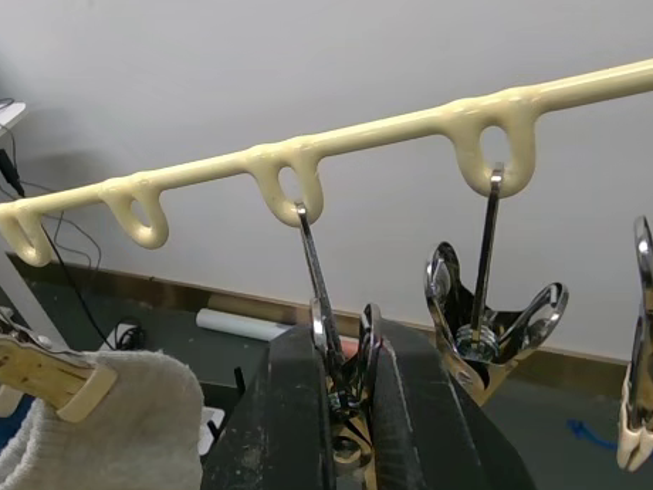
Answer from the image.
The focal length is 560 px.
In this image, the depth of the point at <345, 414> is roughly 3.6 inches.
The scene depth at the bare metal clip at pixel <337, 368> is 3.7 inches.
Straight-line distance, the bare metal clip at pixel <337, 368> to the point at <327, 439>: 1.1 inches.
